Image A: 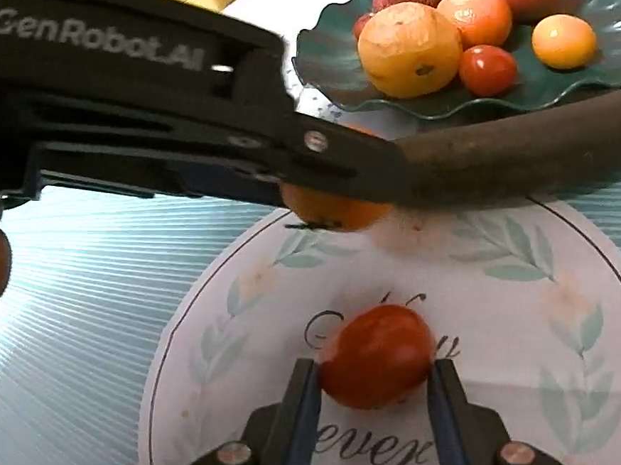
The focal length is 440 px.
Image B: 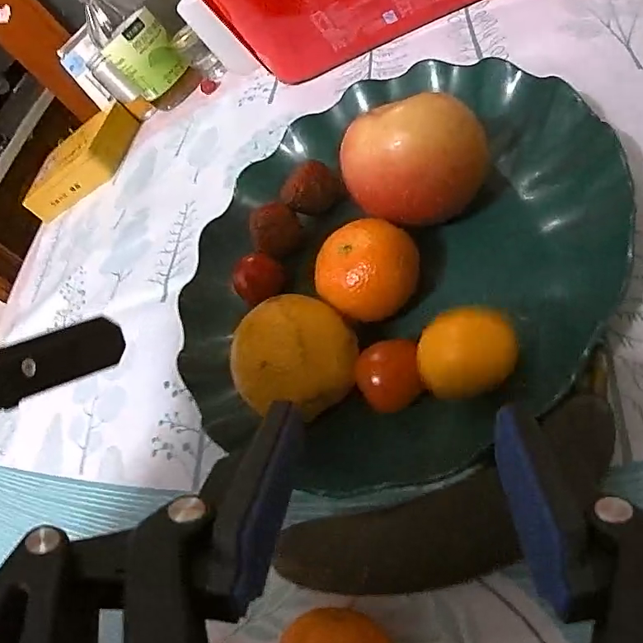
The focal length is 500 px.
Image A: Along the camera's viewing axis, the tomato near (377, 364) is 4.5 inches out.
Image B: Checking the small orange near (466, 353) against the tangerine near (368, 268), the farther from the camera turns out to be the tangerine.
